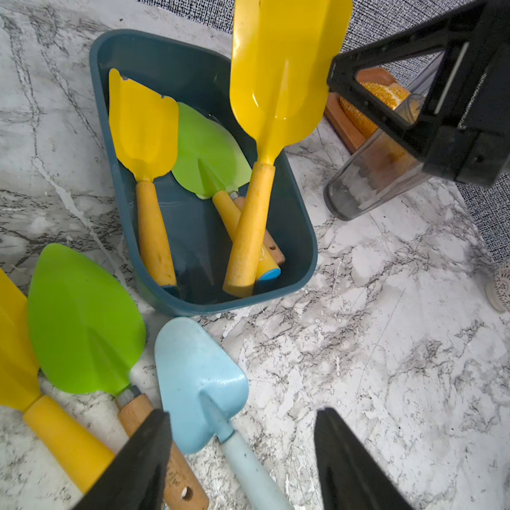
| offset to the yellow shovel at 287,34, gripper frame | right: 0.034 meters / up: 0.128 meters / forward: 0.177 meters |
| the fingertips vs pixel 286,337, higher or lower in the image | lower |
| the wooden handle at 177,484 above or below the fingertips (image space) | below |
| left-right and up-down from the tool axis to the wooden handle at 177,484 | left: 0.038 meters / down: 0.106 meters |
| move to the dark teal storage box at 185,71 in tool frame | left: 0.053 meters / up: 0.116 meters / forward: 0.273 meters |
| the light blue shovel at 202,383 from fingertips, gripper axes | left: 0.028 meters / down: 0.093 meters / forward: 0.095 meters |
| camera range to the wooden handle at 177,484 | 0.175 meters |
